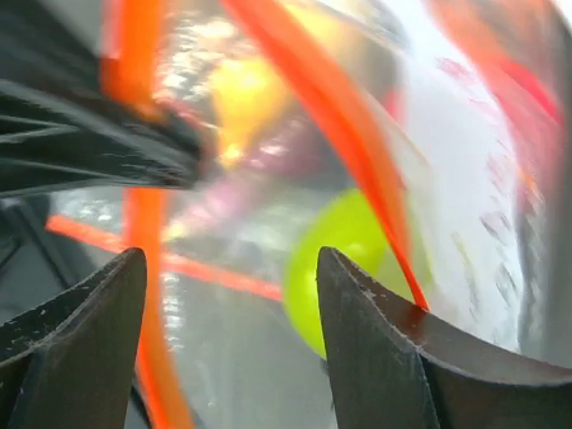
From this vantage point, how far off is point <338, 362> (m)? approx. 0.122 m
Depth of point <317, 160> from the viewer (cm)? approx. 38.1 cm
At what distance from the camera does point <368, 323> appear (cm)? approx. 9.5 cm
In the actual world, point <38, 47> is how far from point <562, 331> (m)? approx. 0.334 m
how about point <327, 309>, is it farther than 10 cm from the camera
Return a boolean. true
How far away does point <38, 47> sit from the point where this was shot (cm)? approx. 11.3 cm
